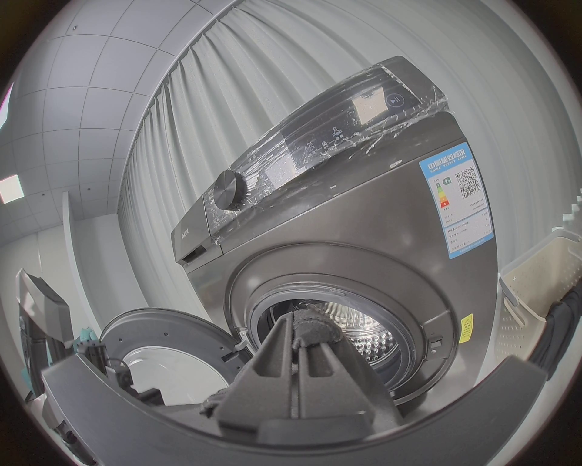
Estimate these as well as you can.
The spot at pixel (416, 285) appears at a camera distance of 150 mm.
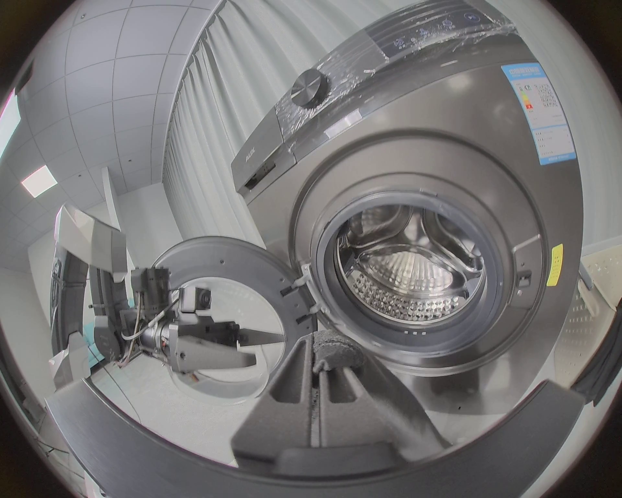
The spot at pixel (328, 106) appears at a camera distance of 178 mm.
